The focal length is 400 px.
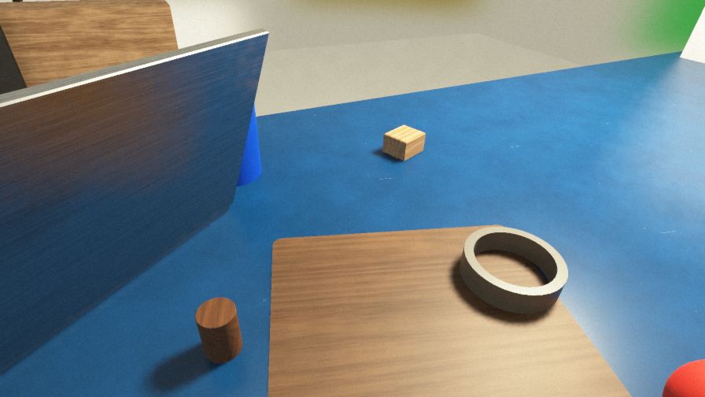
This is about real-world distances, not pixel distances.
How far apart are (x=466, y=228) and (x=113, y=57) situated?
1.953 meters

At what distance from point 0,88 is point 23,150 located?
77.41 inches

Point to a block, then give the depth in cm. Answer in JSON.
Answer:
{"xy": [404, 142], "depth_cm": 56.2}

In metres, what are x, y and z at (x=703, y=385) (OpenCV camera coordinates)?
(0.215, 0.115, 0.243)

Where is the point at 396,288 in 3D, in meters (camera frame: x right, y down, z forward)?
(0.041, 0.084, 0.370)

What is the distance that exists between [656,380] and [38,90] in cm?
44.6

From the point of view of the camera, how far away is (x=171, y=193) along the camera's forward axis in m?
0.340

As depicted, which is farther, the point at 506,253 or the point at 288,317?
the point at 506,253

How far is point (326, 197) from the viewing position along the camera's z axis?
492 mm

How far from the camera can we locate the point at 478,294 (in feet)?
1.193

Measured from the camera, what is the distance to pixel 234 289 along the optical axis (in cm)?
36.2

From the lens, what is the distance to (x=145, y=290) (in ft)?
1.172

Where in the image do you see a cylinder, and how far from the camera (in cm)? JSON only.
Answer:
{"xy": [219, 329], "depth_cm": 28.0}

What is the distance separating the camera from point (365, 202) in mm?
485

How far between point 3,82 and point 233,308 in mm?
1972

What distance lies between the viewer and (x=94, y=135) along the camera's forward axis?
0.234 meters

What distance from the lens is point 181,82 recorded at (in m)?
0.271

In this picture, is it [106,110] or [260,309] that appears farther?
[260,309]

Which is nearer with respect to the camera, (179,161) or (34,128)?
(34,128)
